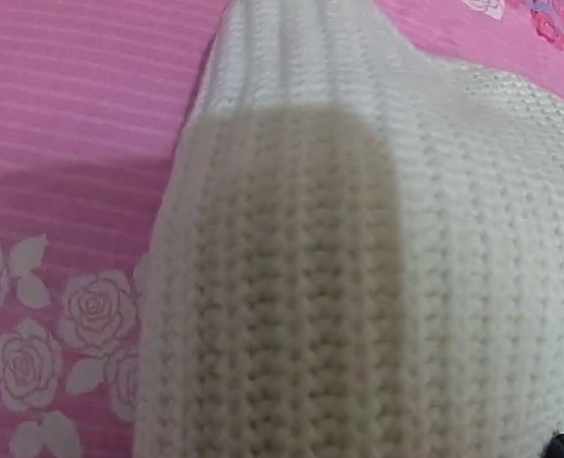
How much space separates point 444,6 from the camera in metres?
0.196

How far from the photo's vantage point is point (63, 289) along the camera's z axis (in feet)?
0.366

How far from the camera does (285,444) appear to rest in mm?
74

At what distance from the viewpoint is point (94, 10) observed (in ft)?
0.457

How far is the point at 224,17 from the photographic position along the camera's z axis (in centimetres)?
14.9

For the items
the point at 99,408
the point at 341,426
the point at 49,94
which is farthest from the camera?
the point at 49,94

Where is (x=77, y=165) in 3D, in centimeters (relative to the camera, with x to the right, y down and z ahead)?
(-5.9, -2.0, 12.3)

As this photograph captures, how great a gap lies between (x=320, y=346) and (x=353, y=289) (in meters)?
0.012

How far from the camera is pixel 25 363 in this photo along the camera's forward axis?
103mm

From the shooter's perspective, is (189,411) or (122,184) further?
(122,184)

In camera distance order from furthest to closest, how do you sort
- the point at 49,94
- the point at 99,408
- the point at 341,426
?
the point at 49,94 > the point at 99,408 > the point at 341,426

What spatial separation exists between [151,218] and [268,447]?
0.241ft

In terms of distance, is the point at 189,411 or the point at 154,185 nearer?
the point at 189,411

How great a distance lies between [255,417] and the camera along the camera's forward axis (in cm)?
7.6

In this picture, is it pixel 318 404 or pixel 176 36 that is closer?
pixel 318 404

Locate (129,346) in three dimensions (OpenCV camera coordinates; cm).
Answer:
(-4.0, 2.9, 11.2)

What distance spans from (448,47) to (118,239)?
0.517ft

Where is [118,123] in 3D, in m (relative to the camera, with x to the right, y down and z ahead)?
(-0.049, -0.033, 0.130)

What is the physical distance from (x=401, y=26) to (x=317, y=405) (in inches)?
6.45

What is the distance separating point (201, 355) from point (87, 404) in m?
0.046

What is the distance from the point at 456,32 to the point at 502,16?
0.162ft

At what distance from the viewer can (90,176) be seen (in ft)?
0.403

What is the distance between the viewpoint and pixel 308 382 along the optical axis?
0.078 meters
